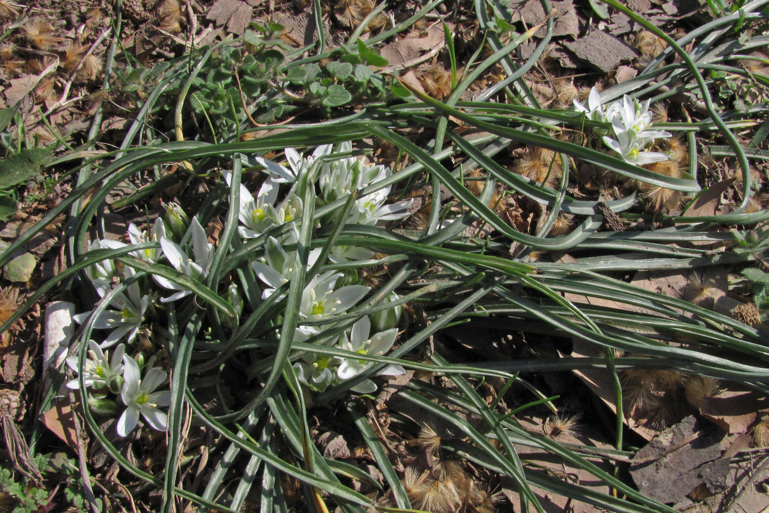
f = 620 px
Operator: distance from camera to the flower cluster near (272, 272)?
A) 6.9 cm B) 15.2 cm C) 22.5 cm D) 10.2 cm
Robot: C
Operator: So how far away from us is the dried seed head near (647, 386) in this picture?
A) 78.5 cm B) 25.8 cm C) 136.8 cm D) 45.0 cm
Robot: B
Operator: Is the brown wood chip near (601, 50) more distant from the camera than 14 cm?
A) Yes B) No
Robot: A
